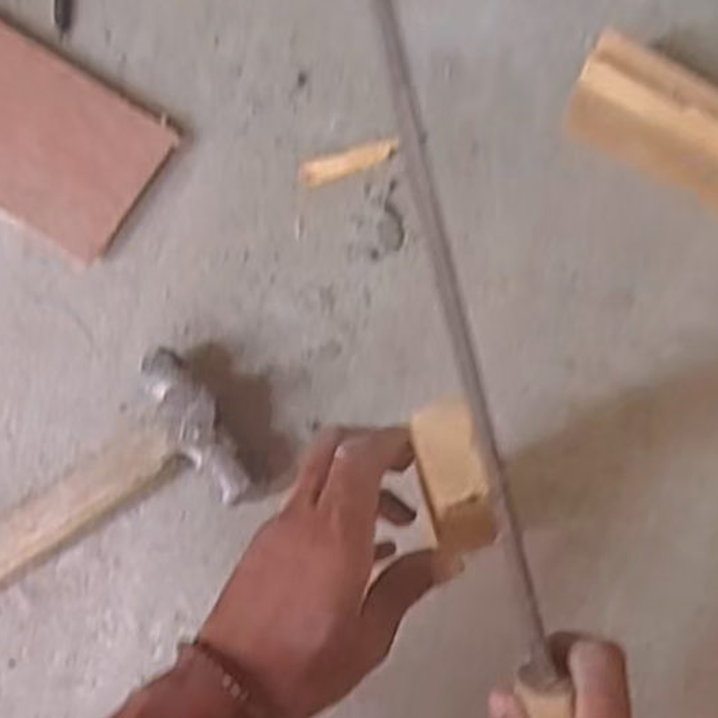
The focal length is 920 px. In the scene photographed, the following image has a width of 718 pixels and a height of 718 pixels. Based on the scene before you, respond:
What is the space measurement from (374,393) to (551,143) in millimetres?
177

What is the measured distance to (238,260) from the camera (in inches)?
21.72

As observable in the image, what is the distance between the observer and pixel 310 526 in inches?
14.57

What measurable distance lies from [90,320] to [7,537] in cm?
13.4

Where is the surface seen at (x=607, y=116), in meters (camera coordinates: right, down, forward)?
(0.134, -0.126, 0.527)

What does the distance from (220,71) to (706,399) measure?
340mm

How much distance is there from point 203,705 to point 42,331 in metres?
0.28

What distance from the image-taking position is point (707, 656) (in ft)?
1.56

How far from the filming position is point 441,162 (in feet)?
1.82

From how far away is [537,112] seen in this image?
0.56 meters

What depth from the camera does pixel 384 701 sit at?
476 mm

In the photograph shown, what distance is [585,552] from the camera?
0.50 m

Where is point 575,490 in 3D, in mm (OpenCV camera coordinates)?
(122, 75, 507)

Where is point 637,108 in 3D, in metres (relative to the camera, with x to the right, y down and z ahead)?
(0.149, -0.129, 0.521)

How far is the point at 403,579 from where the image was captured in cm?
38.8

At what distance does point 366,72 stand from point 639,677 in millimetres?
379

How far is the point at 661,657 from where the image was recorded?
1.571 ft
